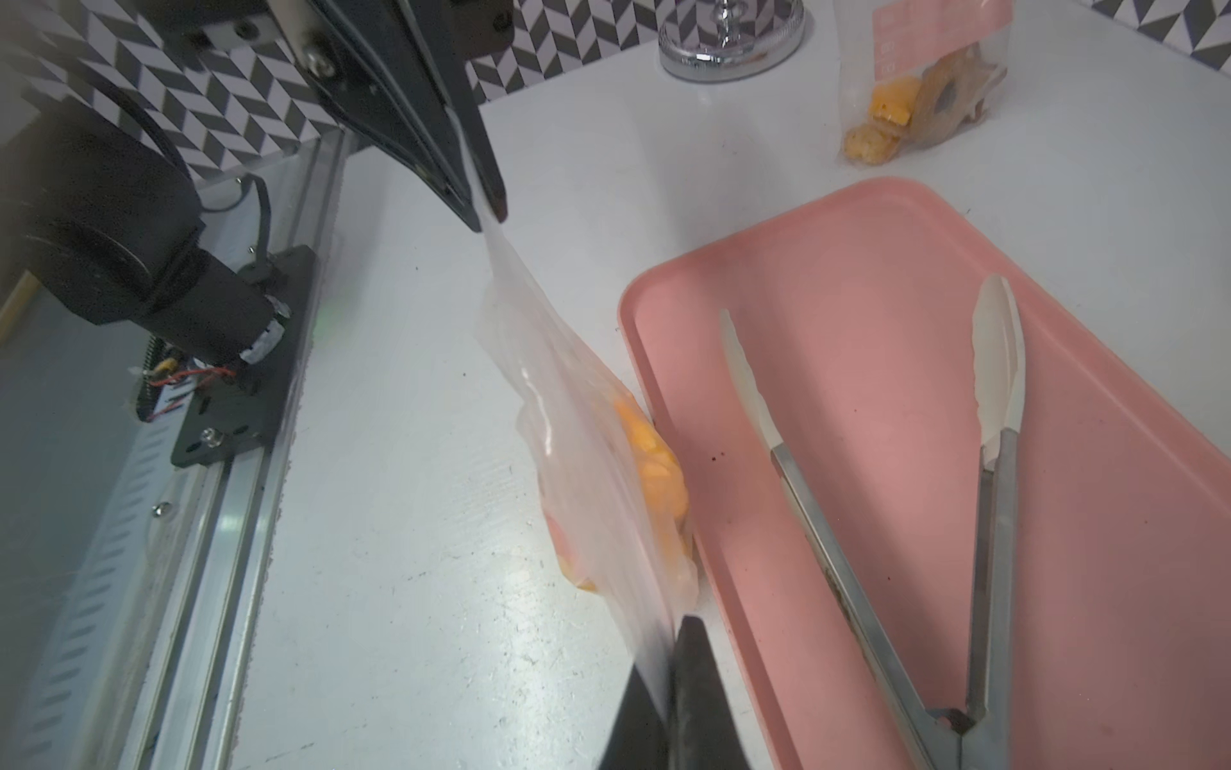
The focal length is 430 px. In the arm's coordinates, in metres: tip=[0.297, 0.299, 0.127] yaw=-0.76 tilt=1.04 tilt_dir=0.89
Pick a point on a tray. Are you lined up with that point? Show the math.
Tray: at (1099, 534)
Going straight down, the gripper lands at: (682, 673)
Error right in the image ≈ 0.183 m
Error up in the image ≈ 0.048 m
Image right, in the arm's axes = (cos(yaw), sin(yaw)) = (cos(-0.76), sin(-0.76)) = (0.725, -0.689)
Image up, in the arm's axes = (-sin(yaw), cos(yaw)) = (0.689, 0.725)
Move = error right · image right + error up · image up = 0.183 · (0.725, -0.689) + 0.048 · (0.689, 0.725) = (0.166, -0.091) m
New position = tip + move = (0.297, 0.299) + (0.166, -0.091) = (0.463, 0.208) m
Length of the move = √(0.166² + (-0.091)²) = 0.189 m
Lined up (within 0.02 m)? 0.189 ≥ 0.02, so no
